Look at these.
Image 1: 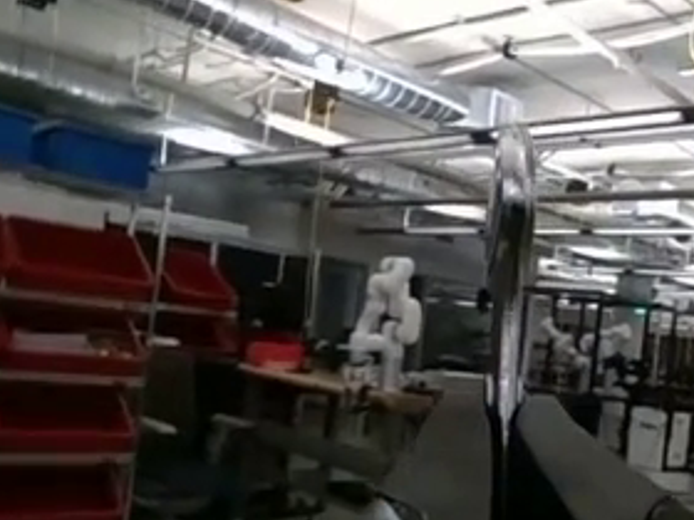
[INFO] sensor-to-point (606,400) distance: 18ft.
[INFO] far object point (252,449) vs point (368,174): Point (368,174).
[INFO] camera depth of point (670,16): 13ft.
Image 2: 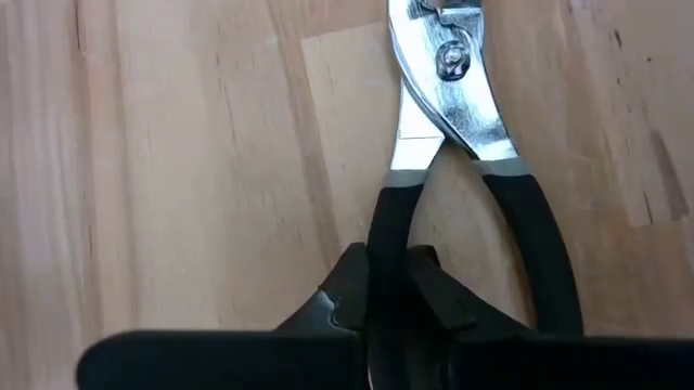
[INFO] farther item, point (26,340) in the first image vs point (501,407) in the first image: Point (26,340) in the first image.
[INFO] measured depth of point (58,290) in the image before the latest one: 11ft.
